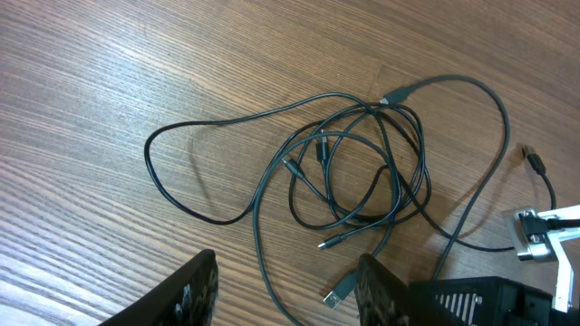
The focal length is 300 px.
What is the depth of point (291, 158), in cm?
28.2
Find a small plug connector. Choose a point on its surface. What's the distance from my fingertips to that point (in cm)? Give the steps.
Where the fingertips would meet: pixel (287, 267), depth ~ 9.5 cm
Small plug connector: pixel (530, 155), depth ~ 31.6 cm
Ahead = object depth - fingertip depth = 31.6 - 9.5 = 22.1 cm
Right of the fingertips ~ 26.2 cm
Down from the fingertips ~ -4.3 cm
Distance = sqrt(ahead**2 + right**2 + down**2) = sqrt(22.1**2 + 26.2**2 + (-4.3)**2) = 34.5 cm
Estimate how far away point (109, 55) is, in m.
0.262
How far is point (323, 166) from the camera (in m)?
0.285
